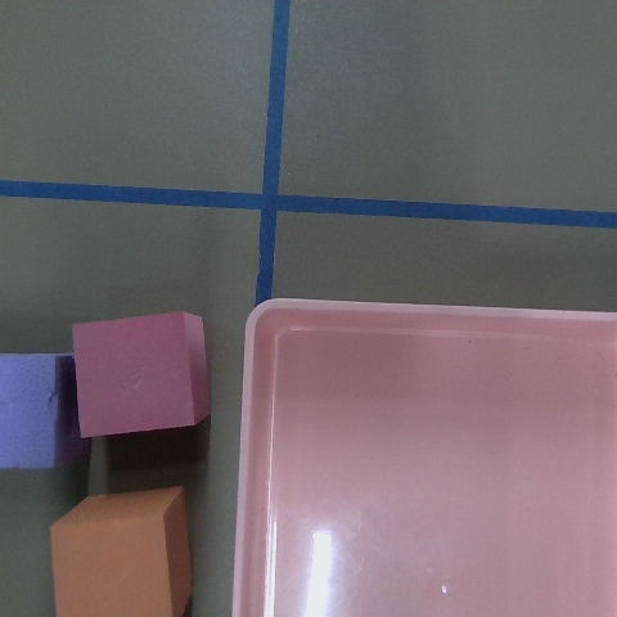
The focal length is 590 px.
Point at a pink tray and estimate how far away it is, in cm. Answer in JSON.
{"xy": [449, 462], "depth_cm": 36.3}
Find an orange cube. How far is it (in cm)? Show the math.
Pixel: (121, 552)
Opposite edges: (53, 560), (189, 551)
Size in the image = sqrt((189 - 53)**2 + (560 - 551)**2) = 136 px
Physical size ~ 7.7 cm
Depth = focal length * physical size / size in the image = 590 * 7.7 / 136 = 33.4 cm
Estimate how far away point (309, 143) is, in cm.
37.7
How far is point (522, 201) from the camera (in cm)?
37.4
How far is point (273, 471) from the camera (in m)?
0.36
